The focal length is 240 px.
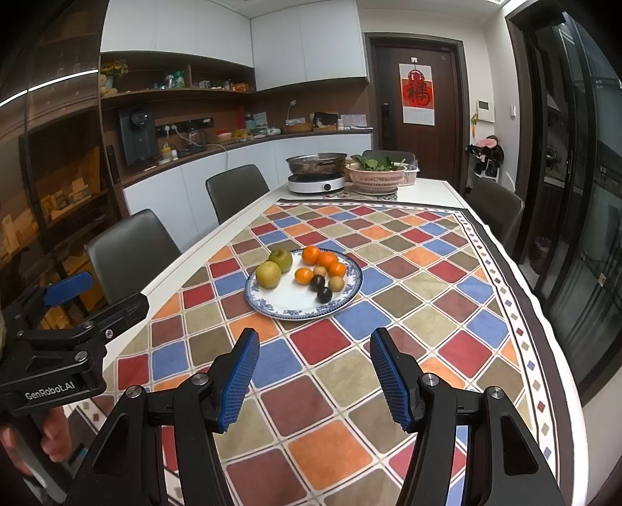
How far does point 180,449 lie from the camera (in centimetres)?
4.5

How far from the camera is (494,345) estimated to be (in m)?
0.275

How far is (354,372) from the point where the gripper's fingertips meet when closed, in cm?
18.9

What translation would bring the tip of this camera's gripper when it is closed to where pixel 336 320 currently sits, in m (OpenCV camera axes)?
(0.032, 0.045, 0.236)

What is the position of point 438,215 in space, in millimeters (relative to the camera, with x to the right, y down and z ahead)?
(402, -169, 691)

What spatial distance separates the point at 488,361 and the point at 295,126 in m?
2.290

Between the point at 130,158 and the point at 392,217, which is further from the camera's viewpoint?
the point at 130,158

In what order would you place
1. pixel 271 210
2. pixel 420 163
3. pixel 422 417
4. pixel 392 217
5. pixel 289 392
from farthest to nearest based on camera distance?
pixel 420 163 → pixel 271 210 → pixel 392 217 → pixel 289 392 → pixel 422 417

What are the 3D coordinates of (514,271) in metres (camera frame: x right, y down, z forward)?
(0.457, 0.009, 0.409)

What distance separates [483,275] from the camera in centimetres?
41.7

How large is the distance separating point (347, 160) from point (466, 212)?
543 mm

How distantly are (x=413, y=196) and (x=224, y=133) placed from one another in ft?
5.191

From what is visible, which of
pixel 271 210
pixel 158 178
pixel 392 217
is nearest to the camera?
pixel 392 217

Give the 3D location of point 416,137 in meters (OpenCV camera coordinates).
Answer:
(1.040, -1.330, 2.018)

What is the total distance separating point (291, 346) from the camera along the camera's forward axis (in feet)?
1.084

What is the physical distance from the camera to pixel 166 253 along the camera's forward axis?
872 millimetres

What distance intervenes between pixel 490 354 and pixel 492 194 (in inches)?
27.78

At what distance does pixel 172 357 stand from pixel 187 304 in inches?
5.26

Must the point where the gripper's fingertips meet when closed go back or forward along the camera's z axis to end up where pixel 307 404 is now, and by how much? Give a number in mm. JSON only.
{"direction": "forward", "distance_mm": 122}

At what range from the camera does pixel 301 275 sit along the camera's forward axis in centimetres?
43.6

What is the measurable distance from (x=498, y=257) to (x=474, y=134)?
204.3 centimetres

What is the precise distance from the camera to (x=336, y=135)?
1.847 meters

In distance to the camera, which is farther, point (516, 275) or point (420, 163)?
point (420, 163)

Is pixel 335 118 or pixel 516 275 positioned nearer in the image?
pixel 516 275

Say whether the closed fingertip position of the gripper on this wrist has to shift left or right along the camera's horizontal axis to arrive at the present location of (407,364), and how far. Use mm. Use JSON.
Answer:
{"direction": "right", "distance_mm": 37}

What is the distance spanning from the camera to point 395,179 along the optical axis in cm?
82.5

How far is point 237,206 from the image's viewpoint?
105.0cm
